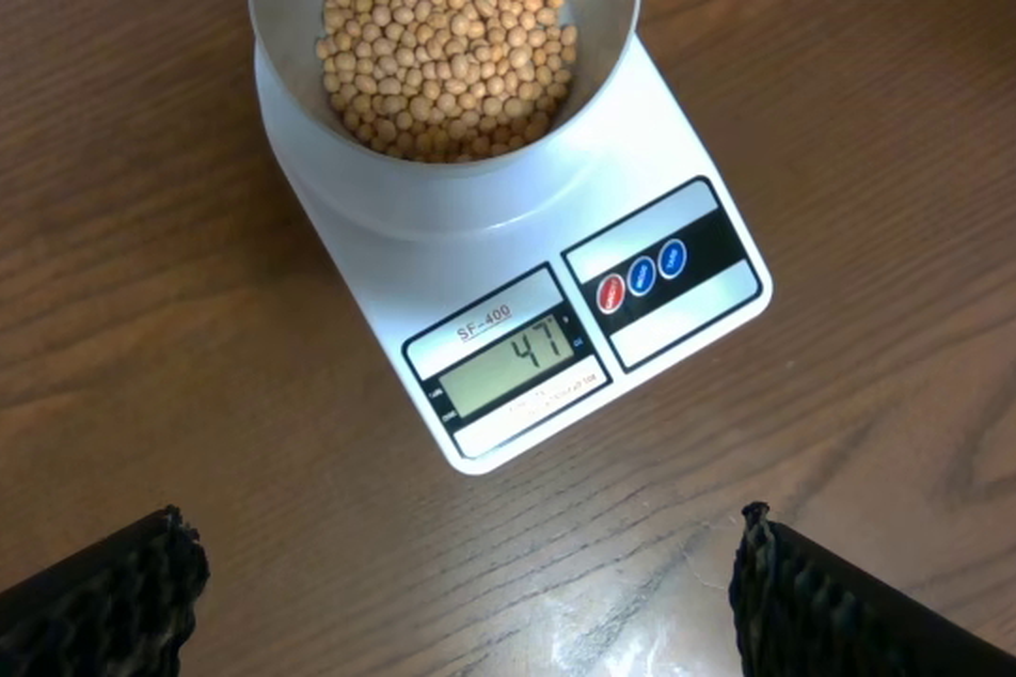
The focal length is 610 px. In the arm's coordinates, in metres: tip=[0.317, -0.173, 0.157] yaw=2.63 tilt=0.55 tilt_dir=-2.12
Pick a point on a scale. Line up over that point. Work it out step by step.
Scale: at (533, 311)
Where the gripper would land: (462, 459)
Error right in the image ≈ 0.027 m
Error up in the image ≈ 0.059 m
Image right, in the arm's axes = (cos(yaw), sin(yaw)) = (cos(2.63), sin(2.63)) = (-0.872, 0.490)
Image up, in the arm's axes = (-sin(yaw), cos(yaw)) = (-0.490, -0.872)
Move = error right * image right + error up * image up = 0.027 * (-0.872, 0.490) + 0.059 * (-0.490, -0.872) = (-0.052, -0.038) m
Goal = tip + move = (0.317, -0.173) + (-0.052, -0.038) = (0.265, -0.211) m
Length of the move = sqrt((-0.052)^2 + (-0.038)^2) = 0.064 m
Lined up before moving (within 0.02 m)? 0.064 >= 0.02, so no
